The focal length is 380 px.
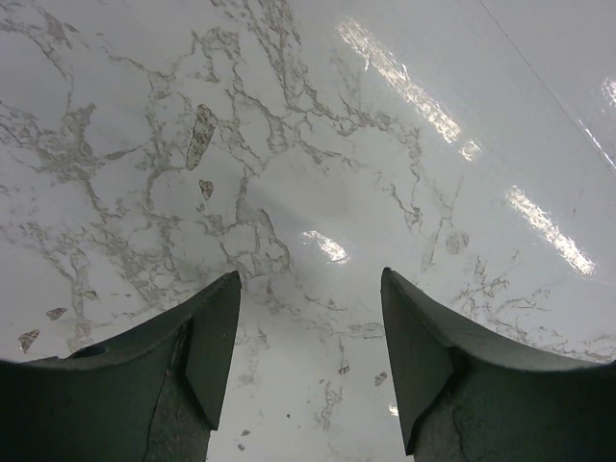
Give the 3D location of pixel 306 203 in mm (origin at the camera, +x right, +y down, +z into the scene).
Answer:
(-3, -13, 172)

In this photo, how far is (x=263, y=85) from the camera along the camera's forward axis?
0.490 ft

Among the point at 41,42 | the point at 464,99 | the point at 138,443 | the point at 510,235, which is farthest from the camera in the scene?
the point at 510,235

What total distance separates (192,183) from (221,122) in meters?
0.029

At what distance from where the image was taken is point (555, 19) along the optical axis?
158 mm

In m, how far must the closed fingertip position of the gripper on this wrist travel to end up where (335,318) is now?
0.059

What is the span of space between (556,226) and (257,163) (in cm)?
16.3

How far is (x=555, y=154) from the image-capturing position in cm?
18.4

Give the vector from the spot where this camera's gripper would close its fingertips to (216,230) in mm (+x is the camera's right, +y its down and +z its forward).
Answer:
(-42, -19, 21)

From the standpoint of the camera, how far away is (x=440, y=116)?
0.547ft

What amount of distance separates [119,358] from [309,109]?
4.73 inches

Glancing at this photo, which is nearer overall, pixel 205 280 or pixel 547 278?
pixel 205 280

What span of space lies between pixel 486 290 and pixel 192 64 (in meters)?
0.186

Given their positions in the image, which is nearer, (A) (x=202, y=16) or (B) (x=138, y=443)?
(B) (x=138, y=443)

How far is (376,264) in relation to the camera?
19.2 cm

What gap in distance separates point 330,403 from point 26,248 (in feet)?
0.578

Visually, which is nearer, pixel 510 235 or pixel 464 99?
pixel 464 99

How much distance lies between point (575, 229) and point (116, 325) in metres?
0.244

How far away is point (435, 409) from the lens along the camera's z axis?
0.084 metres

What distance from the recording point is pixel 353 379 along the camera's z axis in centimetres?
22.0

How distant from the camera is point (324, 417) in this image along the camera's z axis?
0.229 metres

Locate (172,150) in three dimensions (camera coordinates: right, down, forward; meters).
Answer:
(-0.057, -0.033, 0.153)

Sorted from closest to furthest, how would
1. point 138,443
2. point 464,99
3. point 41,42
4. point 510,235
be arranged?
point 138,443 < point 41,42 < point 464,99 < point 510,235

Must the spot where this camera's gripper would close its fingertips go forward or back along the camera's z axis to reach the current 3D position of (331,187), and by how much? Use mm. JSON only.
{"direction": "forward", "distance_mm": 22}

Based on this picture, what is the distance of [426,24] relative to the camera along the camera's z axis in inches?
5.93

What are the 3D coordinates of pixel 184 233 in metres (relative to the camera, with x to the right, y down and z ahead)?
(-0.057, 0.000, 0.168)

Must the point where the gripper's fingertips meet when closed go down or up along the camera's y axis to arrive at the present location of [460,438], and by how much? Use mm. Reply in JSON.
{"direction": "down", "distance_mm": 21}
